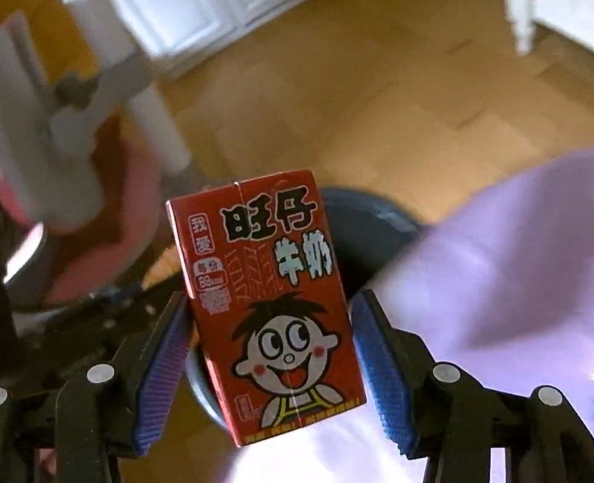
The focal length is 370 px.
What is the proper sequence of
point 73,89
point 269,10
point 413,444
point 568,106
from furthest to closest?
point 269,10
point 568,106
point 73,89
point 413,444

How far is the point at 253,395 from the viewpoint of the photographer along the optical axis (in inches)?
4.40

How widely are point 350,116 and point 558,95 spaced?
26.57 inches

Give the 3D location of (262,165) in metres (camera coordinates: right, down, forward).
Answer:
(-0.107, -0.236, 1.147)

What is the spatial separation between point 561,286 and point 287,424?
0.604 ft

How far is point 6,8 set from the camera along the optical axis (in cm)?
163.5

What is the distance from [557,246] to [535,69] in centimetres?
108.2

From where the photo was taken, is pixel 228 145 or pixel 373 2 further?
pixel 373 2

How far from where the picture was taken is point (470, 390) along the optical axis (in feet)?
0.238

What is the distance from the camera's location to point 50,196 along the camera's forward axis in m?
0.494

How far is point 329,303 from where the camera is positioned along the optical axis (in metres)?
0.122

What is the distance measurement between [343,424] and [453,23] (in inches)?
57.29

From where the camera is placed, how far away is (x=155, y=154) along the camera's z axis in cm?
73.2

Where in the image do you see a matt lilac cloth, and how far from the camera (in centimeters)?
(584, 245), 19.0 centimeters

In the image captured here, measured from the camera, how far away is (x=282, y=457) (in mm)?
199

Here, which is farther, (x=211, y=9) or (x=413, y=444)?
(x=211, y=9)

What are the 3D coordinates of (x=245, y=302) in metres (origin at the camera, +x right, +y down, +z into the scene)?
(-0.016, 0.019, 0.115)

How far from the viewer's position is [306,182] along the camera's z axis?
12.4 centimetres

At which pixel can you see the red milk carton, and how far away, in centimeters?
[275, 302], 11.7 centimeters
